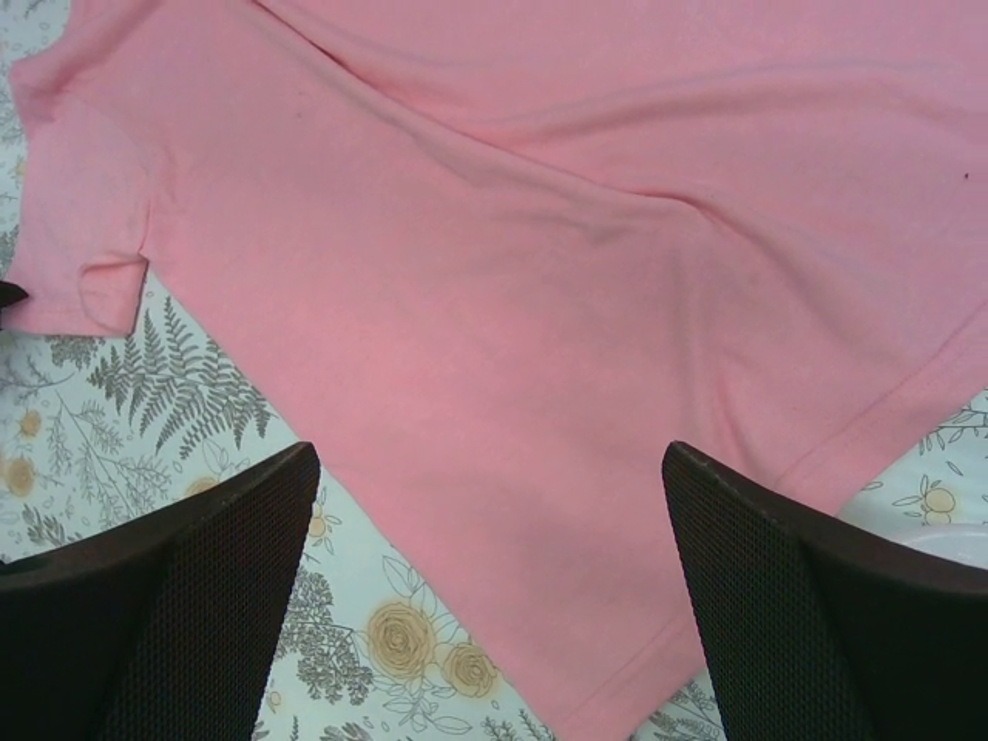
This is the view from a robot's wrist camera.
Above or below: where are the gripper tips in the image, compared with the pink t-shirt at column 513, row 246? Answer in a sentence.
The gripper tips appear below the pink t-shirt at column 513, row 246 in the image.
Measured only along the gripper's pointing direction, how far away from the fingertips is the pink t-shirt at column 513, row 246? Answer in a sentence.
The approach depth from the fingertips to the pink t-shirt at column 513, row 246 is about 16.9 cm.
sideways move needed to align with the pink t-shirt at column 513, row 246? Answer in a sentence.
The left/right displacement of the pink t-shirt at column 513, row 246 relative to the tool tip is 1.0 cm right.
